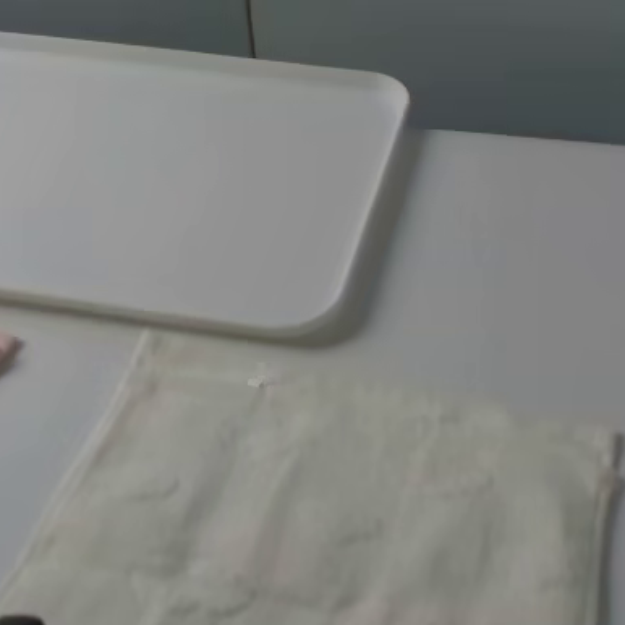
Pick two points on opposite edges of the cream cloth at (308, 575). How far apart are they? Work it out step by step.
Actual size: about 24.7 cm
Endpoints: (31, 546), (596, 607)
Apparent size = sqrt((596 - 31)^2 + (607 - 546)^2) = 568 px
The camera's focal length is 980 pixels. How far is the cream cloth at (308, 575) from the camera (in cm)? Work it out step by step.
Depth = focal length * actual size / apparent size = 980 * 24.7 / 568 = 42.6 cm
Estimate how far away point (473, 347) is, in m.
0.521
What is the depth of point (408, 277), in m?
0.555
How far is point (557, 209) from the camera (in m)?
0.594
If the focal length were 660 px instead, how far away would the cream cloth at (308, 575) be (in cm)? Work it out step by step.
Depth = focal length * actual size / apparent size = 660 * 24.7 / 568 = 28.7 cm
